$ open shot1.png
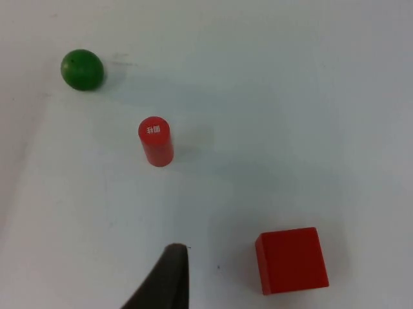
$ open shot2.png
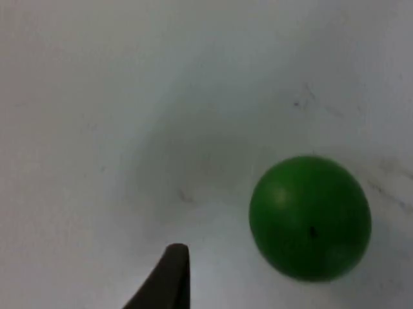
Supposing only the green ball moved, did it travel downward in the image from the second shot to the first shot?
no
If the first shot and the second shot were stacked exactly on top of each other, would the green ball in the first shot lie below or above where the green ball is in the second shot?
above
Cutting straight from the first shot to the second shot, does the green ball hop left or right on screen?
right
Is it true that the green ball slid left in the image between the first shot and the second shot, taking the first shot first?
no
